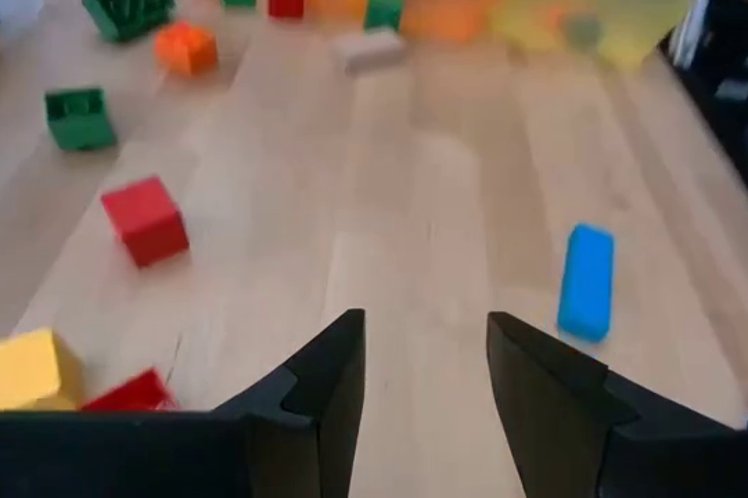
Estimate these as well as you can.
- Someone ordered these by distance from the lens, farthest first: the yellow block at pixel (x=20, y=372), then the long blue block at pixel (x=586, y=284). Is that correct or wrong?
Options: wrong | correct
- wrong
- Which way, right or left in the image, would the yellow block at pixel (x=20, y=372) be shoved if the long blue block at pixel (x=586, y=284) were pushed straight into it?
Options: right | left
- left
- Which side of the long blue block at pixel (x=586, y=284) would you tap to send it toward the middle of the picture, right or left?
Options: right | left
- right
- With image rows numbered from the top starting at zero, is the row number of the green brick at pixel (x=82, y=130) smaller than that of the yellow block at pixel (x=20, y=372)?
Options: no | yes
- yes
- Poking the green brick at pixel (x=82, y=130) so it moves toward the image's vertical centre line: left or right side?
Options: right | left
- left
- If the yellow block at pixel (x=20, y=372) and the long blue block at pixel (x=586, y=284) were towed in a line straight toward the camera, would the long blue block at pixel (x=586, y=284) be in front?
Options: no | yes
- no
